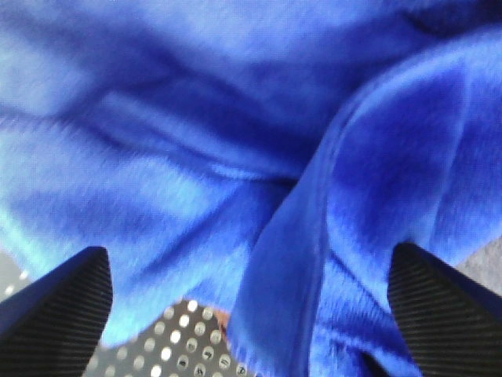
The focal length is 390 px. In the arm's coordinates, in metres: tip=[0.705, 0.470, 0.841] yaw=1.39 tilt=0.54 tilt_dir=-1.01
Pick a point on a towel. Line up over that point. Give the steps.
Towel: pixel (236, 141)
Going straight down, the gripper lands at: (249, 273)
Gap right in the picture: about -0.022 m
Gap up in the picture: about 0.017 m
Picture right, in the arm's axes = (cos(yaw), sin(yaw)) = (cos(1.39), sin(1.39)) = (0.180, 0.984)
Picture up, in the arm's axes = (-sin(yaw), cos(yaw)) = (-0.984, 0.180)
Move = gap right * picture right + gap up * picture up = -0.022 * (0.180, 0.984) + 0.017 * (-0.984, 0.180) = (-0.021, -0.019) m
Target = tip + move = (0.705, 0.470) + (-0.021, -0.019) = (0.684, 0.451) m
Length of the move = sqrt((-0.021)^2 + (-0.019)^2) = 0.028 m
Lined up before moving (within 0.02 m)? 0.028 >= 0.02, so no
